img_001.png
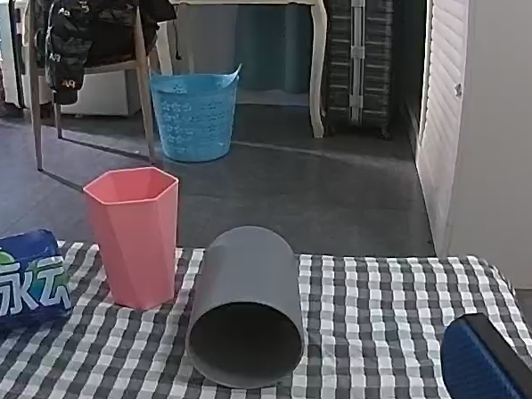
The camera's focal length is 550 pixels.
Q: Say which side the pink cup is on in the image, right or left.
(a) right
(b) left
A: b
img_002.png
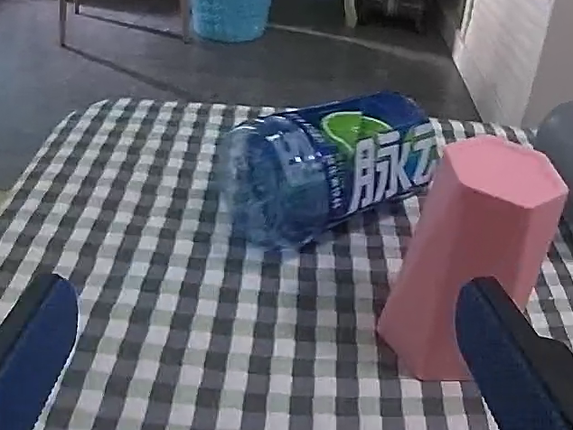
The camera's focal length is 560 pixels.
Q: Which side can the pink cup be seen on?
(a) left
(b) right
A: b
